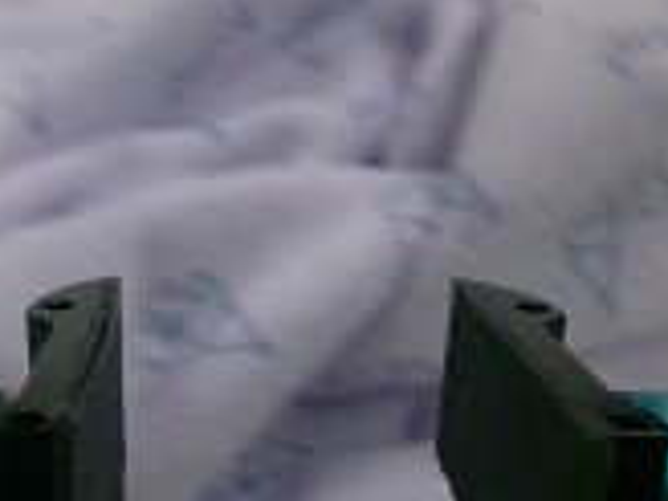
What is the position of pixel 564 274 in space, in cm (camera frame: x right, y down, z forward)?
(4.3, 0.5, 17.7)

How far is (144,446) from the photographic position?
0.491 ft

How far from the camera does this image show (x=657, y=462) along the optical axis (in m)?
0.08

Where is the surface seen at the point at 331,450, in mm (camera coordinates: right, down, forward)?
(-1, 40, 176)

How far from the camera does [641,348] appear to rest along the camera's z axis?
18.8 centimetres

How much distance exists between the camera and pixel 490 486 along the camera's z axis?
9.4cm

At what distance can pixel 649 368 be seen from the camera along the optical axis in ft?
0.63

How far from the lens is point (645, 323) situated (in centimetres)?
18.2

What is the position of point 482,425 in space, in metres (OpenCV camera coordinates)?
(0.015, 0.019, 0.097)

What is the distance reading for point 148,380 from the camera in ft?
0.49

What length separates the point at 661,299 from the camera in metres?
0.18

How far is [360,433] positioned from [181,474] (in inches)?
1.64

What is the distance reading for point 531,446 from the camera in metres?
0.09
